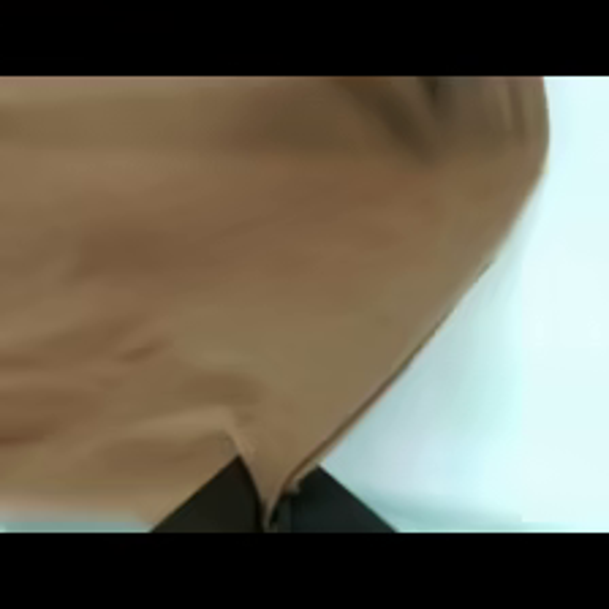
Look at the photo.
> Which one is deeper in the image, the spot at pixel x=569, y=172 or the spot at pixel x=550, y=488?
the spot at pixel x=550, y=488
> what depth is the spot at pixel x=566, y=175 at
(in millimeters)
~269mm
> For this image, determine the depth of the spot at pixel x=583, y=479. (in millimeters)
~303mm
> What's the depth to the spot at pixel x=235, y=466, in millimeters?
~173mm
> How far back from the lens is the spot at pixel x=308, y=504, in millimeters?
~147mm
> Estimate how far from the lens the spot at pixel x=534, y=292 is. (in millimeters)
~288mm
